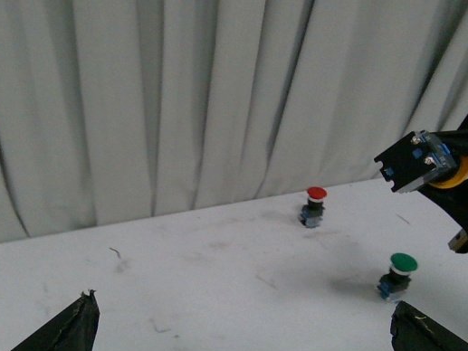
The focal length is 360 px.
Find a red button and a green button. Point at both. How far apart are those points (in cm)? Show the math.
Red button: at (317, 194), depth: about 68.3 cm
Green button: at (403, 261), depth: about 52.7 cm
Gap across the image: about 13.7 cm
Depth gap = 68.3 - 52.7 = 15.6 cm
Straight-line distance = sqrt(gap across the image^2 + depth gap^2) = sqrt(13.7^2 + 15.6^2) = 20.8 cm
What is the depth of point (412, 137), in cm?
24.7
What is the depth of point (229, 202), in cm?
76.4
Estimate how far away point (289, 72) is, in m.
0.621
